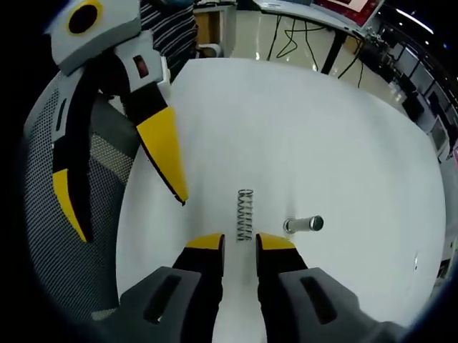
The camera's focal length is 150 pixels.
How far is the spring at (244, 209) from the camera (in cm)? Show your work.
Physical span ≈ 5.4 cm
Edge pixels: (244, 241), (245, 189)
Apparent span = √((245 - 244)² + (241 - 189)²) = 52 px
Distance = focal length · physical span / apparent span = 150 · 5.4 / 52 = 15.6 cm
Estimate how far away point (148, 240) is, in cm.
13.7
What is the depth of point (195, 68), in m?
0.26
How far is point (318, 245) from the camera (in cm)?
13.4
